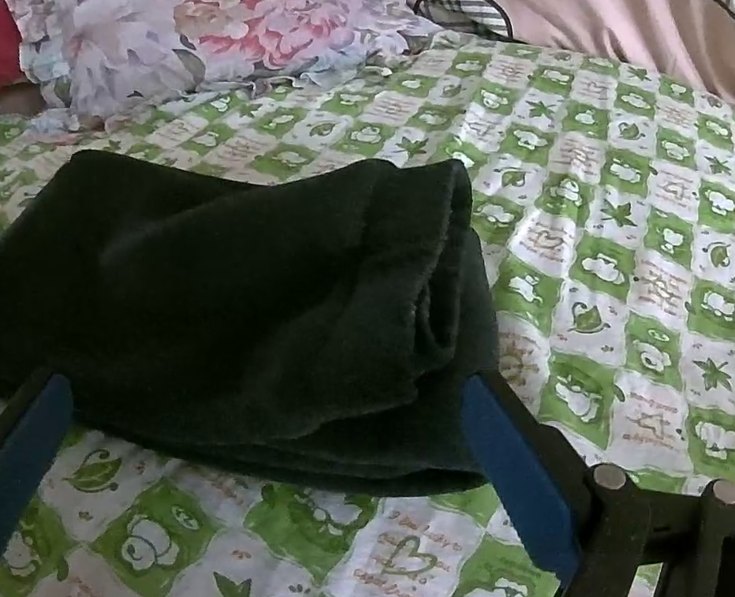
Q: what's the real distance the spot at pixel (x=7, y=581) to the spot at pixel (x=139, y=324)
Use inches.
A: Approx. 4.9 inches.
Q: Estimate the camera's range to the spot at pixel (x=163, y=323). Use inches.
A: Approx. 6.4 inches.
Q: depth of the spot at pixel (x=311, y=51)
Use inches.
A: Approx. 16.4 inches.
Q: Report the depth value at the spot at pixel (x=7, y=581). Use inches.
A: Approx. 5.0 inches.
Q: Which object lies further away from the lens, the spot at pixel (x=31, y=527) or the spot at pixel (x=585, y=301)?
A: The spot at pixel (x=585, y=301).
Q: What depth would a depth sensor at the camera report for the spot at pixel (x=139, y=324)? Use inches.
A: Approx. 6.4 inches.
